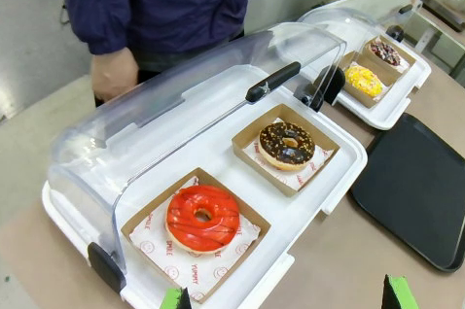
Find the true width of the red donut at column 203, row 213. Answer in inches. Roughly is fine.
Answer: 4in
